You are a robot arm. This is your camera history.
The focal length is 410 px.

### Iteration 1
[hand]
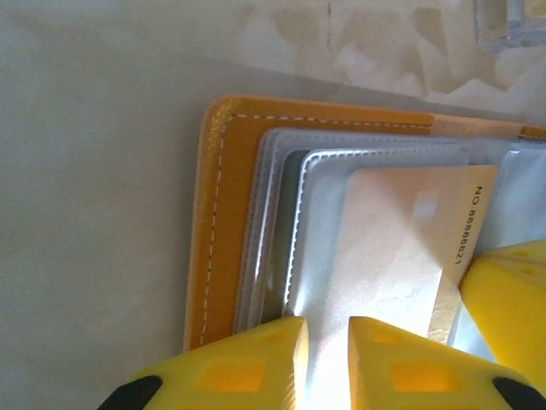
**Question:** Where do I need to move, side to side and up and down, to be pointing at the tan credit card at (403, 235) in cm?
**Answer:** Right 1.9 cm / up 1.7 cm.


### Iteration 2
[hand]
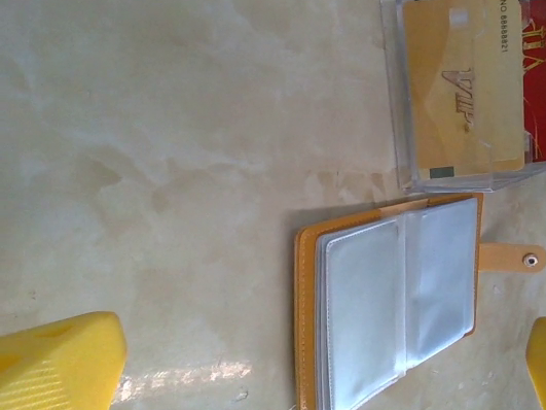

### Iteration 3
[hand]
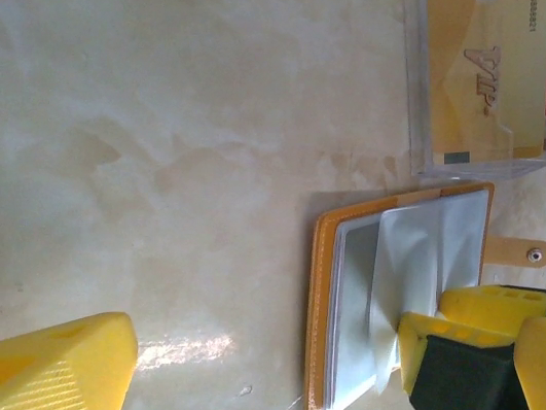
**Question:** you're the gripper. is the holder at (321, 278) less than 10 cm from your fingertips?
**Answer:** Yep.


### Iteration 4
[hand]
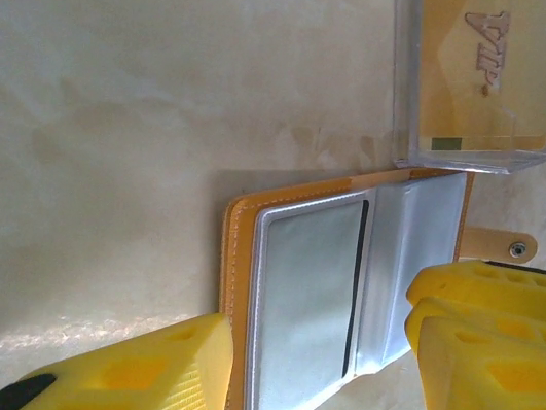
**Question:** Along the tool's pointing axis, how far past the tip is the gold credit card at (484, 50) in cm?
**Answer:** 10.1 cm.

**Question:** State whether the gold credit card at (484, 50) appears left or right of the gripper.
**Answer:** Right.


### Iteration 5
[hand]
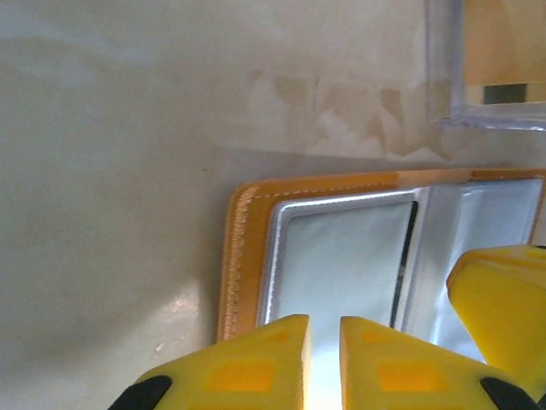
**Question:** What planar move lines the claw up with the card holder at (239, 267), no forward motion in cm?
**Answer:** Left 2.2 cm / up 1.0 cm.


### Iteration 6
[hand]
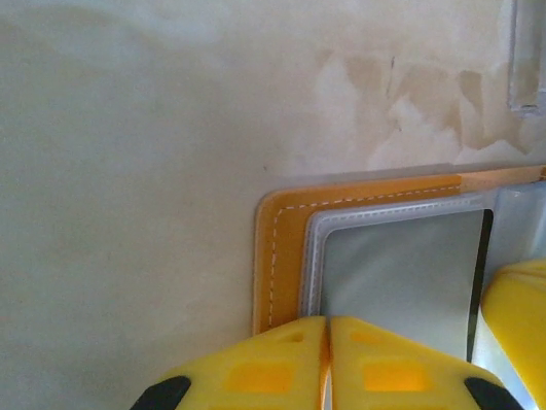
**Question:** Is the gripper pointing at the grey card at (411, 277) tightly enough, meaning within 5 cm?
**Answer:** Yep.

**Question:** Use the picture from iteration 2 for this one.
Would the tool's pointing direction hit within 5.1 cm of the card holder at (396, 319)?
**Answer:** Nope.

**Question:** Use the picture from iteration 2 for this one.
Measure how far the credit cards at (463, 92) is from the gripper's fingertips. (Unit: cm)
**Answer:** 15.8 cm.

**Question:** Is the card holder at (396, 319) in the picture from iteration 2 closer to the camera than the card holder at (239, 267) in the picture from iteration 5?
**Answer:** Nope.

